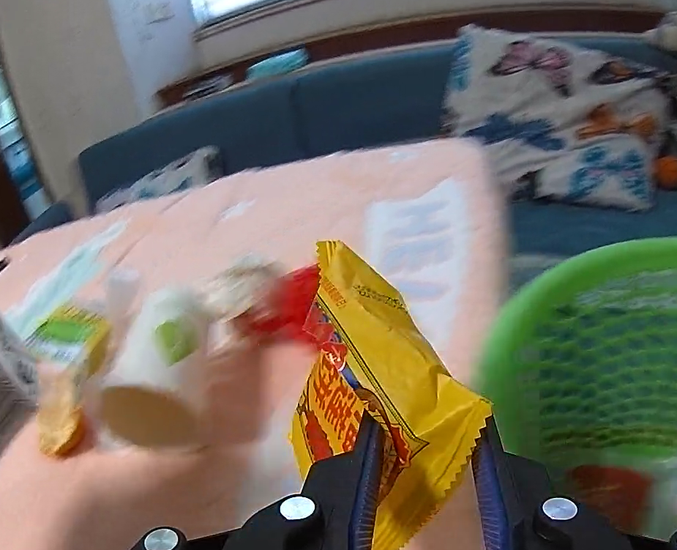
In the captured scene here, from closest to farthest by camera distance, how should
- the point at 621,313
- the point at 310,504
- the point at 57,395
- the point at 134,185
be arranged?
the point at 310,504 → the point at 57,395 → the point at 621,313 → the point at 134,185

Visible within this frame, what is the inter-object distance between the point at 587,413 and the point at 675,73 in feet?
3.682

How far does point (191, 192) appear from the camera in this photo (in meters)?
0.661

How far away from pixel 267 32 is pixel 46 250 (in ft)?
5.210

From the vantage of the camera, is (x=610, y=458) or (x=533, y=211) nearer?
(x=610, y=458)

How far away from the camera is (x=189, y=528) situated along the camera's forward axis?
0.204m

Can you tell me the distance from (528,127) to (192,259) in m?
0.882

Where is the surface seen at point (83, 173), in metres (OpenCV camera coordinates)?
(-1.106, -0.435, 1.673)

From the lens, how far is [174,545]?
0.066m

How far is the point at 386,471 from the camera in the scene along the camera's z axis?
106 mm

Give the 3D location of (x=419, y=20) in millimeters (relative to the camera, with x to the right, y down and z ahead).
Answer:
(232, -866, 1344)

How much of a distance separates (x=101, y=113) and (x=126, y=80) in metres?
0.207

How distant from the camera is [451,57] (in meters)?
1.115

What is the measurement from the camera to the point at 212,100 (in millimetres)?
1412

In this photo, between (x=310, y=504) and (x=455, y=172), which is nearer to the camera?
(x=310, y=504)

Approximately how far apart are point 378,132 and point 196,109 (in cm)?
64.3

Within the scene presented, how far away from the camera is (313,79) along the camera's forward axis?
4.176ft

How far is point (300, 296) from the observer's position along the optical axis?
0.273m

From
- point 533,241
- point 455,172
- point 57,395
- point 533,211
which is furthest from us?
point 533,211

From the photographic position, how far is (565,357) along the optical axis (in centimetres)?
28.5

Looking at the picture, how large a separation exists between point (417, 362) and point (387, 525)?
1.77 inches

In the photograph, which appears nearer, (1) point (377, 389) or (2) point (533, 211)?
(1) point (377, 389)

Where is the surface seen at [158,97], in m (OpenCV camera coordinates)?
(-0.801, -0.758, 1.734)
